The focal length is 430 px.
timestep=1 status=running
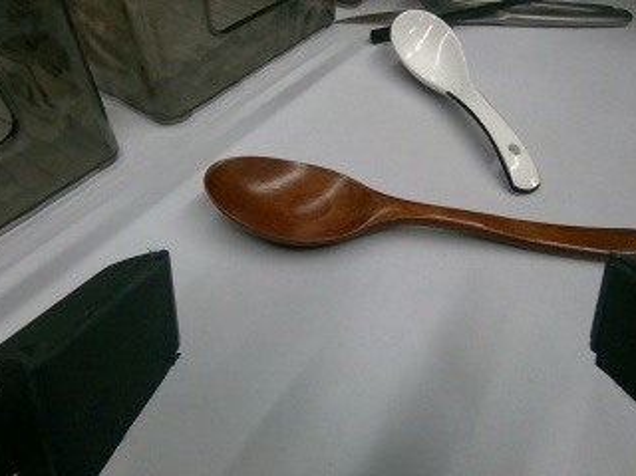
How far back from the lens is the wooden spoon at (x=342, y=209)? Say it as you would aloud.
One hundred sixty-seven millimetres.
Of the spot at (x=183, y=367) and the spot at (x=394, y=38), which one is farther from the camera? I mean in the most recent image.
The spot at (x=394, y=38).
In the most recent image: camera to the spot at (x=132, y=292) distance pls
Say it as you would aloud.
Seventy-four millimetres.
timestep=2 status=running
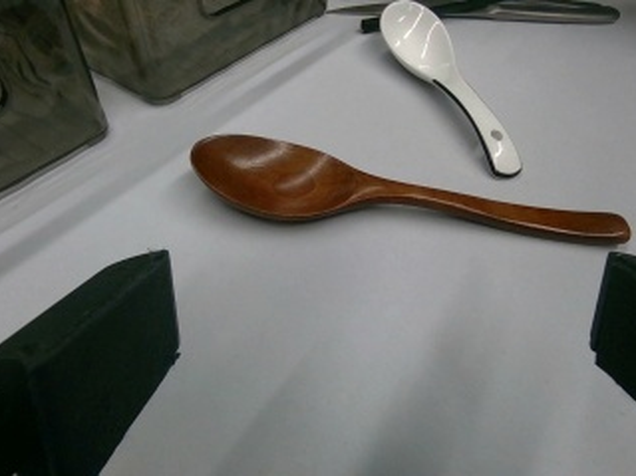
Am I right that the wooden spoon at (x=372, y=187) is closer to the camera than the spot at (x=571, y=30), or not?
Yes.
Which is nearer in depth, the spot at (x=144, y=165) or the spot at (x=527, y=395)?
The spot at (x=527, y=395).
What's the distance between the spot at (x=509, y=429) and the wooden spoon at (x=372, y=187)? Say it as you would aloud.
Ninety-eight millimetres.
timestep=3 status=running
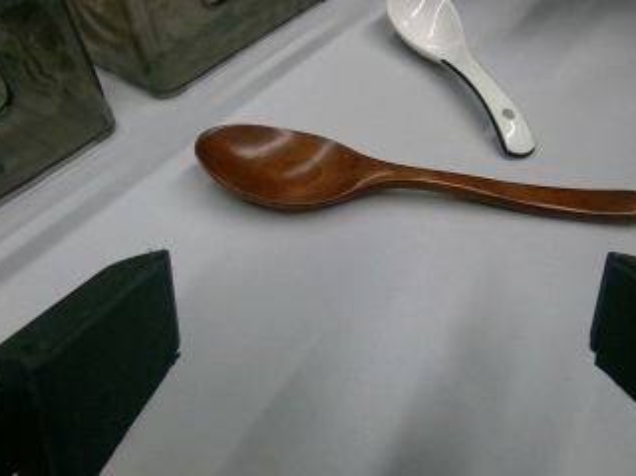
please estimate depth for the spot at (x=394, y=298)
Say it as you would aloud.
One hundred forty-nine millimetres.
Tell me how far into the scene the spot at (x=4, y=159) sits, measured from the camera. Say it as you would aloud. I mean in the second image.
One hundred sixty-eight millimetres.
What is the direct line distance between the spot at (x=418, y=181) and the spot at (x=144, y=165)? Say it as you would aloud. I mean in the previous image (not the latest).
One hundred twenty millimetres.
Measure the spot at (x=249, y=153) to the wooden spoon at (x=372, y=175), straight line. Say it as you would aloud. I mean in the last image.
Forty-nine millimetres.
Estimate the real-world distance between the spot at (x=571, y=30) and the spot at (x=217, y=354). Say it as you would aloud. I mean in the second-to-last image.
Three hundred thirty-three millimetres.
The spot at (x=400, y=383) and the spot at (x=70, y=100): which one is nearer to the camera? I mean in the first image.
The spot at (x=400, y=383).
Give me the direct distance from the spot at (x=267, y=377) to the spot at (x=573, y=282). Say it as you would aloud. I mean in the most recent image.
One hundred fourteen millimetres.
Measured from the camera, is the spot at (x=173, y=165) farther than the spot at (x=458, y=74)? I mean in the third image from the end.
No.
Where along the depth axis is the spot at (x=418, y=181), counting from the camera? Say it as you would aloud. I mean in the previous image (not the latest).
One hundred ninety-four millimetres.
